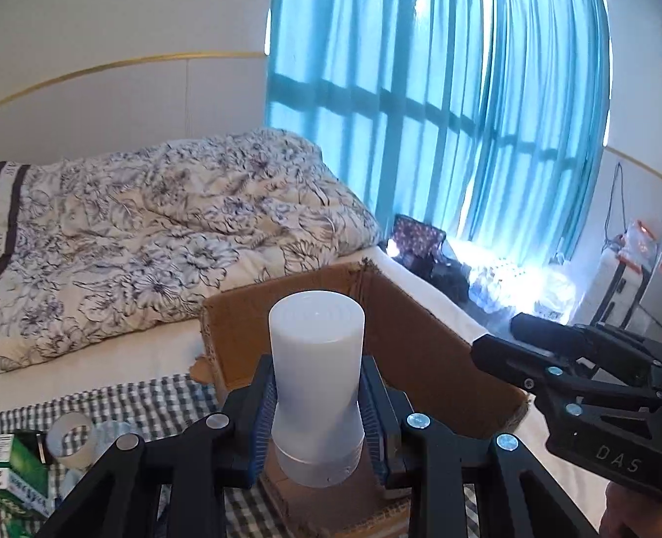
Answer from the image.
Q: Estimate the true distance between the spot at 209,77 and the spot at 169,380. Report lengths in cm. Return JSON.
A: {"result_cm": 111.0}
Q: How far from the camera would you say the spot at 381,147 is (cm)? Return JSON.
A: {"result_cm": 162.6}
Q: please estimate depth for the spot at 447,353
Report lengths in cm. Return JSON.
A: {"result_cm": 30.0}
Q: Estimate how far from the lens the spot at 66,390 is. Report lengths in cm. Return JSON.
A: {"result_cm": 31.3}
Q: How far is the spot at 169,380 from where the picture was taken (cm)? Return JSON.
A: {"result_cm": 36.2}
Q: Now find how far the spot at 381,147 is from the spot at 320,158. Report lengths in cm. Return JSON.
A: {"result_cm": 86.2}
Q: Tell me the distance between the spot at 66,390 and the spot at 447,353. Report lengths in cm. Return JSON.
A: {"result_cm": 55.2}
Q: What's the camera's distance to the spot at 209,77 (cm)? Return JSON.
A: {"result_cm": 94.9}
